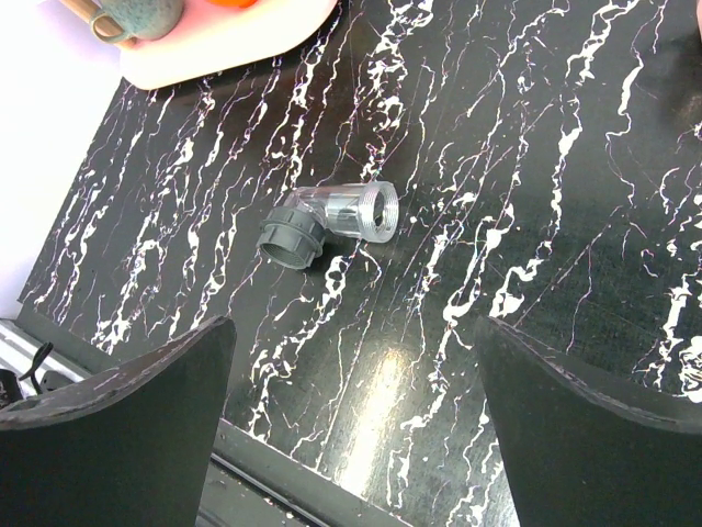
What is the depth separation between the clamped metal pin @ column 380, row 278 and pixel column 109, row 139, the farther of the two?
I'd need a view that shows the clamped metal pin, and this one doesn't.
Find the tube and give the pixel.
column 353, row 210
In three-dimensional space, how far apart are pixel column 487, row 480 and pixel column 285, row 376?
Approximately 20.9 cm.
